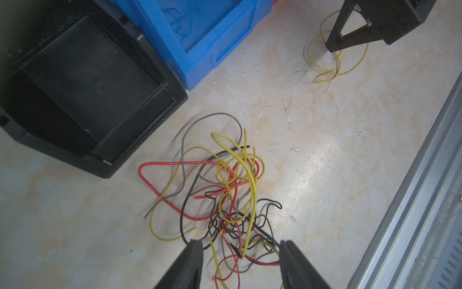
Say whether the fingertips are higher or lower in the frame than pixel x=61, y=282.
higher
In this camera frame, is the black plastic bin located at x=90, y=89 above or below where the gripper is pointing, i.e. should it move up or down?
up
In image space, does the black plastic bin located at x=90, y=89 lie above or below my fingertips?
above
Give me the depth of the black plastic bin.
19.3 cm
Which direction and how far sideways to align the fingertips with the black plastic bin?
left: 17.4 cm
